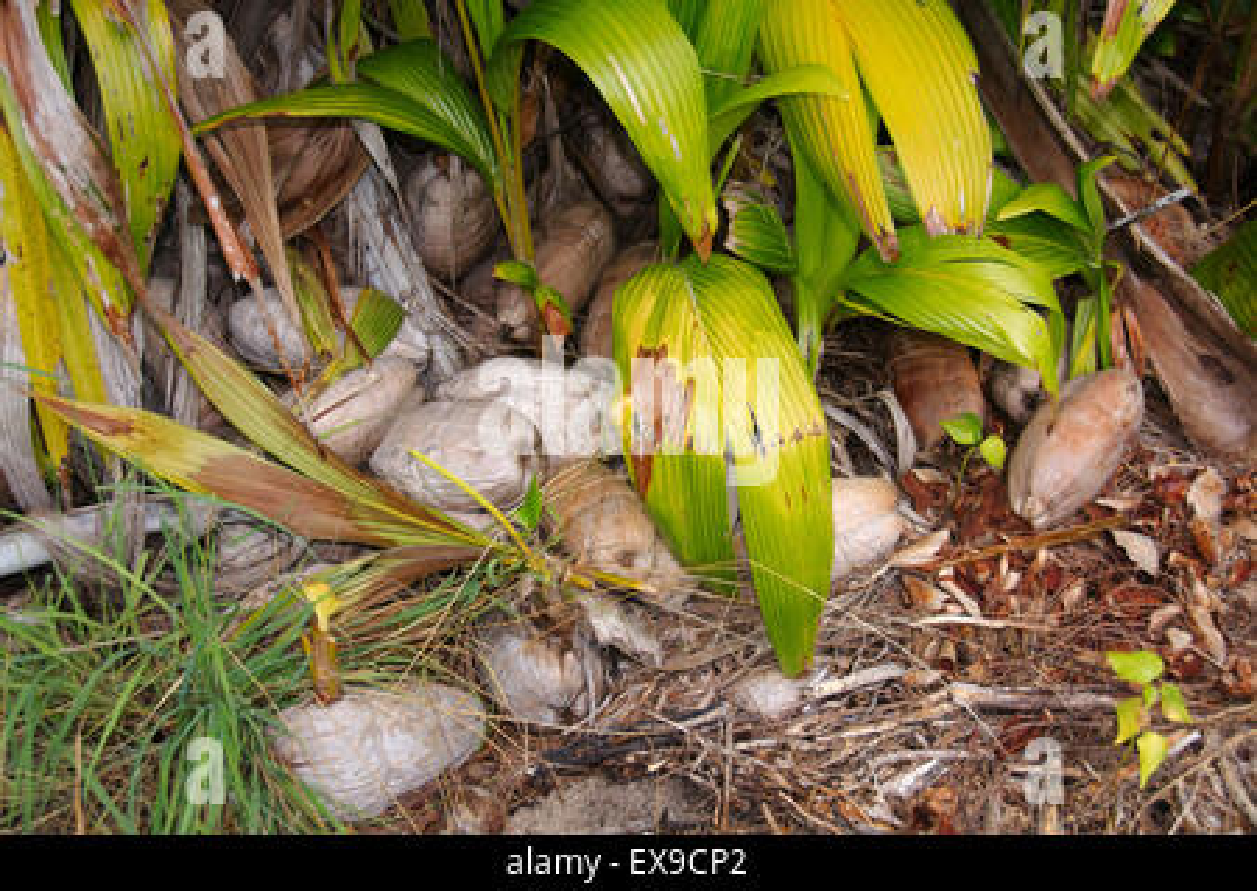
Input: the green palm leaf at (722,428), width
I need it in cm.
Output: ~23.7 cm
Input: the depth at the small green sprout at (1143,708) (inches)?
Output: ~72.1 in
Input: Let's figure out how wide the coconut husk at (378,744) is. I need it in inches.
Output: ~5.2 in
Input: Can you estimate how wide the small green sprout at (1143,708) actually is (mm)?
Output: ~73 mm
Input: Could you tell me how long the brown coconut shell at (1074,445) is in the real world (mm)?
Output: ~229 mm
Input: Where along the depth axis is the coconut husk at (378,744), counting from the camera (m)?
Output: ~1.910 m
